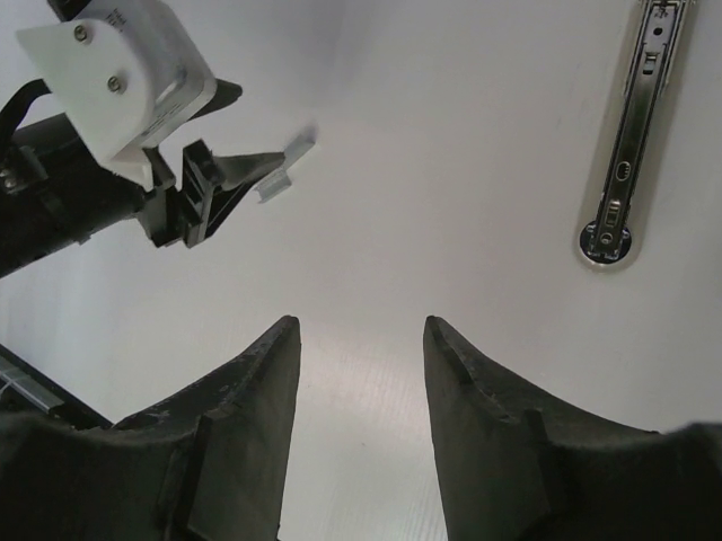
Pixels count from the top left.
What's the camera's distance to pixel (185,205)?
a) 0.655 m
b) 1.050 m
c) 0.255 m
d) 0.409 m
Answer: c) 0.255 m
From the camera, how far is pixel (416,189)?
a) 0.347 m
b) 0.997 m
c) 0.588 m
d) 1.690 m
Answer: a) 0.347 m
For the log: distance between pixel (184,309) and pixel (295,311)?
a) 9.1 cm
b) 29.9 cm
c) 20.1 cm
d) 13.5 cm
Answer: d) 13.5 cm
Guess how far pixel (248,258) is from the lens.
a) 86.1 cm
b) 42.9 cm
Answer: b) 42.9 cm
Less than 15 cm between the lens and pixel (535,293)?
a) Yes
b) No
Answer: b) No
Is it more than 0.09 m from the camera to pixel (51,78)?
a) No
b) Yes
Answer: b) Yes
